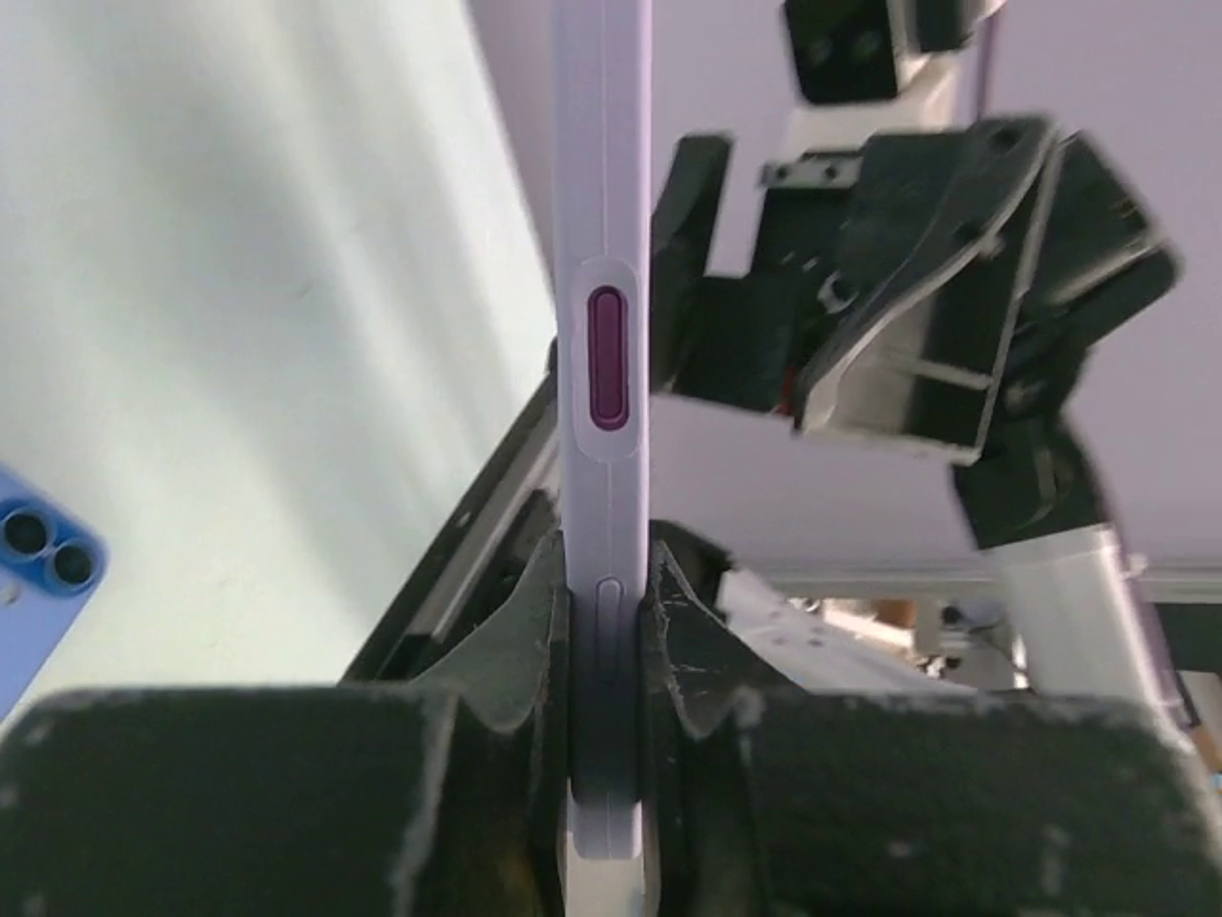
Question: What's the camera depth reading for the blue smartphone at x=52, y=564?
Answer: Maybe 9.2 inches.

